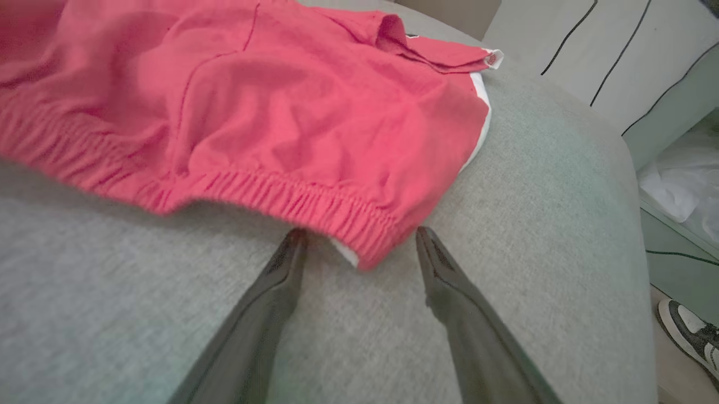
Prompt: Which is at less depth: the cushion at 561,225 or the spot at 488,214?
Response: the spot at 488,214

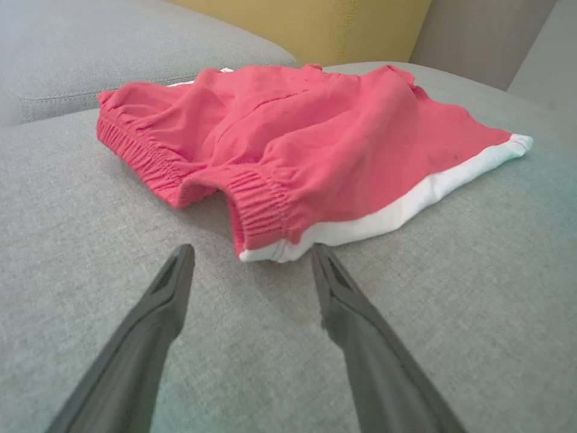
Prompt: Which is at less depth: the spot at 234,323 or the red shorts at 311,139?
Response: the spot at 234,323

